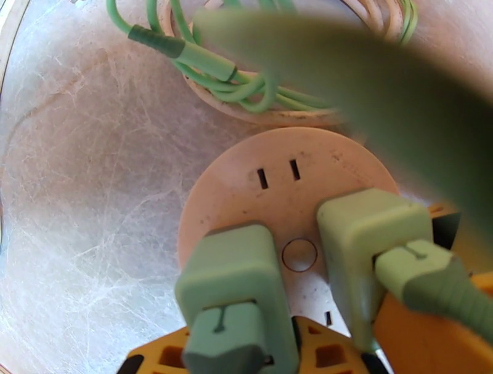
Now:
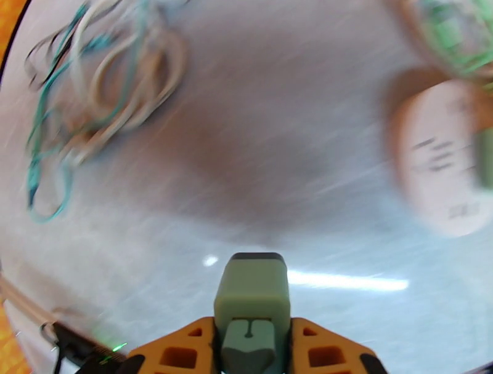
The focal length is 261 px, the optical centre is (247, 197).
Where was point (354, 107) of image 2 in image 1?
[83, 227]
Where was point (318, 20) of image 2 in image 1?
[48, 137]
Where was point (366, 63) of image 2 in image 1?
[83, 169]
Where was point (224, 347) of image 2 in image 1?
on the gripper
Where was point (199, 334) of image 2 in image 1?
on the gripper
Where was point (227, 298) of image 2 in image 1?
moved
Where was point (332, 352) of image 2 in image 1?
on the gripper
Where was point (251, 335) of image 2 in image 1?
on the gripper
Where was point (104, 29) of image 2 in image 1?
out of view
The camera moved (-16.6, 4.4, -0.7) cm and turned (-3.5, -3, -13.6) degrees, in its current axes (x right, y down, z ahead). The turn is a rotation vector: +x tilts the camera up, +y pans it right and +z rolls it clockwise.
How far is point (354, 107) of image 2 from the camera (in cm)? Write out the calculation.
Match in image 1: (83, 227)
Lens distortion: too large to triangulate
Depth ≈ 15.0 cm
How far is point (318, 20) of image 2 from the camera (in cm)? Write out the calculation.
Match in image 1: (48, 137)
Lens distortion: too large to triangulate
Depth ≈ 14.3 cm
